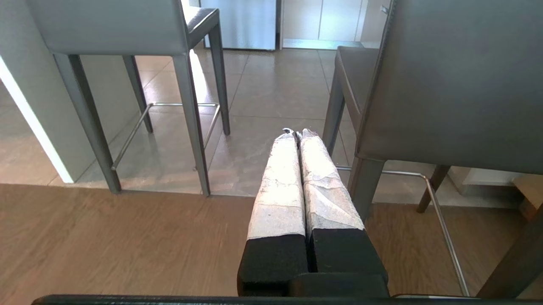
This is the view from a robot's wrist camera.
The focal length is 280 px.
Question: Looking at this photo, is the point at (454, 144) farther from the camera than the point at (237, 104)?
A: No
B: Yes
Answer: A

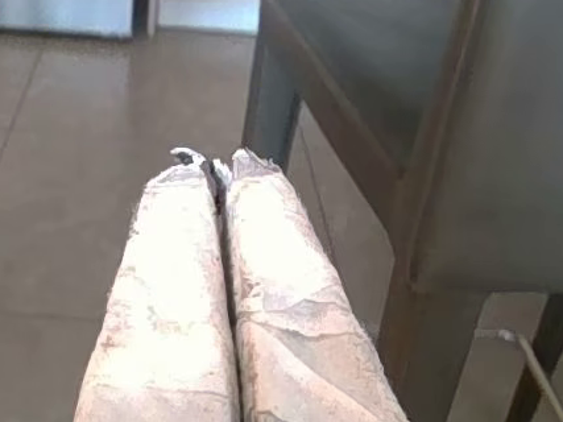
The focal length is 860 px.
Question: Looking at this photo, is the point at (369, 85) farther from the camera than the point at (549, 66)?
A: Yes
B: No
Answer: A

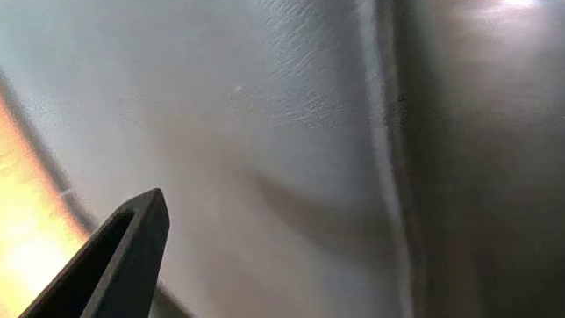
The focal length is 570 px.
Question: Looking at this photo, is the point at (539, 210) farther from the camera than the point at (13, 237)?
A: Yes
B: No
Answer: B

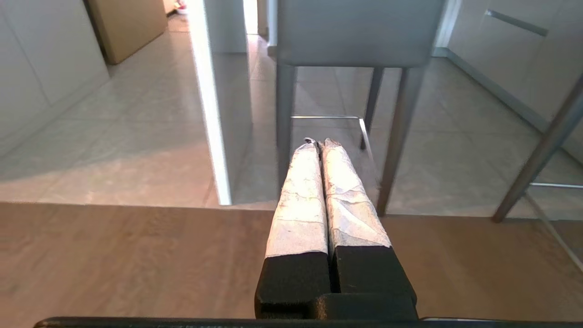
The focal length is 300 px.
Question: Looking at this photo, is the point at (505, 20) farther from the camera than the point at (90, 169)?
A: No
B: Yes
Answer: B

